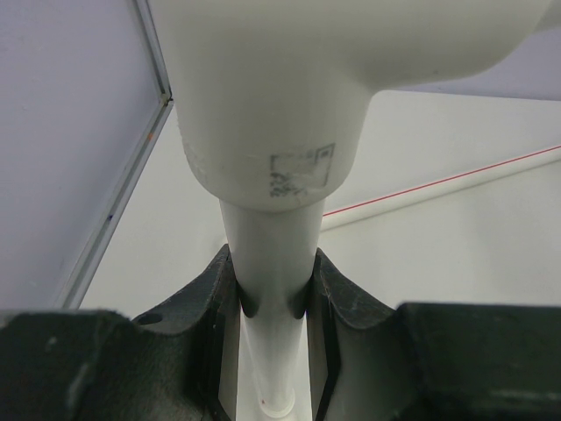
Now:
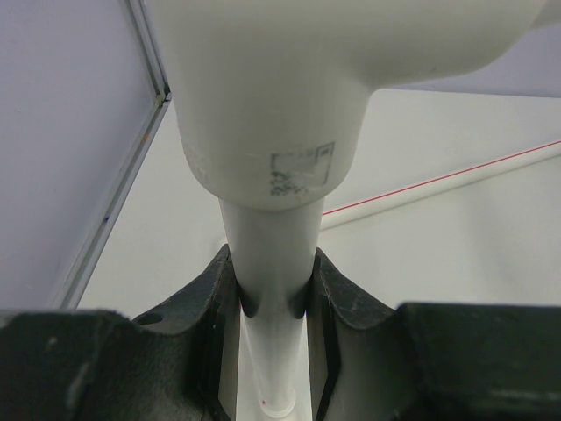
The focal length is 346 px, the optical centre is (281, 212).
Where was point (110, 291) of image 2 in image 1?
[112, 289]
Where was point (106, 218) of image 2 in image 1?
[110, 216]
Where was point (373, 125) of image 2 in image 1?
[377, 126]
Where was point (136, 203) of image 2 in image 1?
[139, 201]
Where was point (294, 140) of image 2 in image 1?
moved
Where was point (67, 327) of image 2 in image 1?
on the gripper
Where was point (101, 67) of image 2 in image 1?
[106, 66]
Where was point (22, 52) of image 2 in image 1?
[28, 51]
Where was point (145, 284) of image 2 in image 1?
[147, 282]
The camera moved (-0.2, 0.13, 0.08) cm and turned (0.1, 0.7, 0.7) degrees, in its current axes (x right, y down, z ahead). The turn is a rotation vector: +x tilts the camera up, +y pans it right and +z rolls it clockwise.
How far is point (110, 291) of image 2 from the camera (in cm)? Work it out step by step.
In image 1: (112, 289)
Lens distortion: small
Without the rotation = (112, 289) rotated by (-0.1, -0.7, -0.7) degrees = (108, 292)
Parallax in x = 108 - 110 = -2 px, too small to triangulate
Depth ~ 41.8 cm
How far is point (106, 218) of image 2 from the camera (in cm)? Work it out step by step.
In image 1: (110, 216)
Lens distortion: small
Without the rotation = (110, 216) rotated by (-0.1, -0.7, -0.7) degrees = (105, 219)
Parallax in x = 105 - 106 = -1 px, too small to triangulate
Depth ~ 50.2 cm
